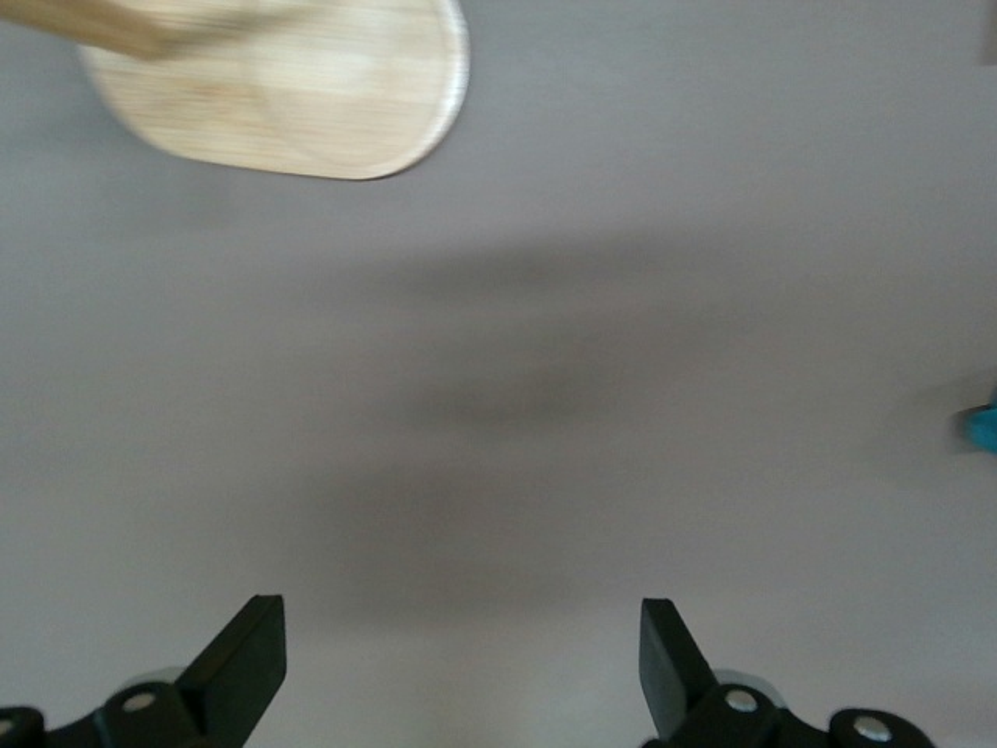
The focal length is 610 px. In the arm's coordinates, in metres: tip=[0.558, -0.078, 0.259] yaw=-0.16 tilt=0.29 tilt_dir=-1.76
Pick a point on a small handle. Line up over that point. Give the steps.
Small handle: at (105, 24)
Spot straight below the gripper: (490, 325)
Error right in the image ~ -0.185 m
Error up in the image ~ 0.177 m
Image right, in the arm's axes = (cos(yaw), sin(yaw)) = (cos(-0.16), sin(-0.16)) = (0.987, -0.159)
Image up, in the arm's axes = (-sin(yaw), cos(yaw)) = (0.159, 0.987)
Move = error right * image right + error up * image up = -0.185 * (0.987, -0.159) + 0.177 * (0.159, 0.987) = (-0.154, 0.204) m
New position = tip + move = (0.558, -0.078) + (-0.154, 0.204) = (0.404, 0.126) m
Length of the move = sqrt((-0.154)**2 + 0.204**2) = 0.256 m
Lined up before moving (within 0.02 m)? 0.256 >= 0.02, so no
